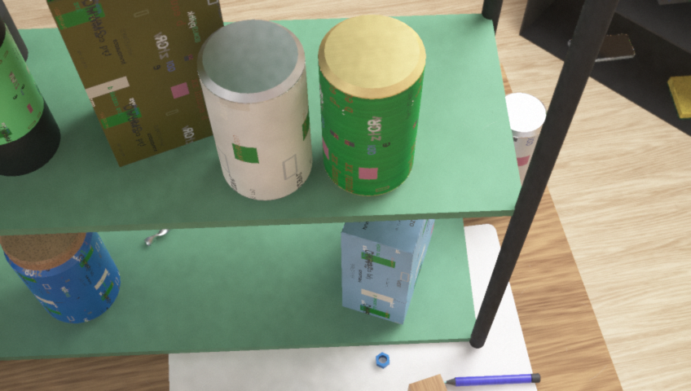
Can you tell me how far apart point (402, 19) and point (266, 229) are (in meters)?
0.289

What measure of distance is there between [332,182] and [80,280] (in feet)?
0.932

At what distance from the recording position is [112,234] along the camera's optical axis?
0.861m

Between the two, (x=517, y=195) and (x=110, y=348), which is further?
(x=110, y=348)

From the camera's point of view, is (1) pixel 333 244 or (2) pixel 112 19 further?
(1) pixel 333 244

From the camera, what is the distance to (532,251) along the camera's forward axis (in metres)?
0.859

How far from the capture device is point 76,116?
0.629m

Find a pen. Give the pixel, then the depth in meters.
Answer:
(495, 380), 0.779 meters

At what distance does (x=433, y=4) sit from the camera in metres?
2.113

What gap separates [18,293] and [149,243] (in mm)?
137

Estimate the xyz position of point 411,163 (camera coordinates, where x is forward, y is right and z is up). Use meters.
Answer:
(0.588, 0.047, 0.023)

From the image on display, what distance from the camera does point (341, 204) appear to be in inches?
23.17

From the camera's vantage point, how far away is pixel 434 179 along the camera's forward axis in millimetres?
599

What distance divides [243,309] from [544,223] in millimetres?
328

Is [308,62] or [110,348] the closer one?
[308,62]

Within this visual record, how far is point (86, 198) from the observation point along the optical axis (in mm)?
592

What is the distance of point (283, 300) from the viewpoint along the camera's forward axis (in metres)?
0.822

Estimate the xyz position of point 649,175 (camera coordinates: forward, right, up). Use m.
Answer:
(1.846, 0.678, 0.045)
